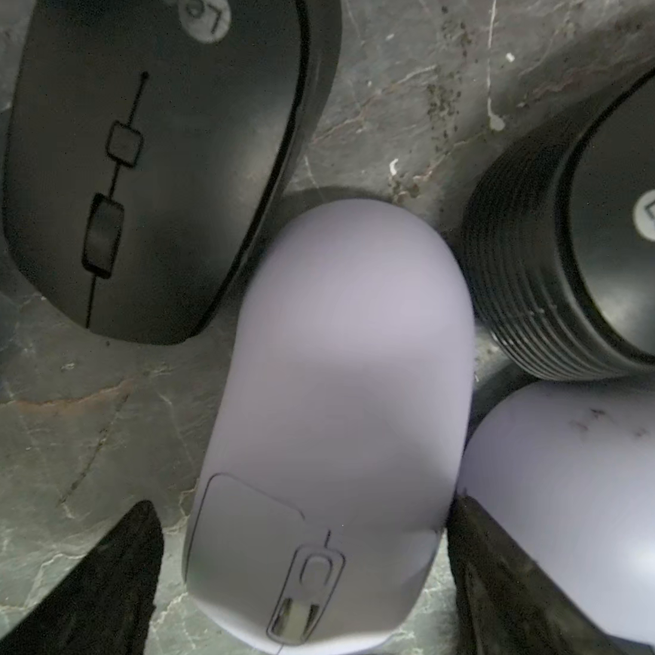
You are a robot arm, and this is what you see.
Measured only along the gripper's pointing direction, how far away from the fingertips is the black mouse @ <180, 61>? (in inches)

0.9 in

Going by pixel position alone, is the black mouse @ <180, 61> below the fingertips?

No

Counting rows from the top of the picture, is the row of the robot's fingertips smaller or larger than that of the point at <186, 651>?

Smaller

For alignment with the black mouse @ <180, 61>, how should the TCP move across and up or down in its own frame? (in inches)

Left 0.9 in and up 3.6 in

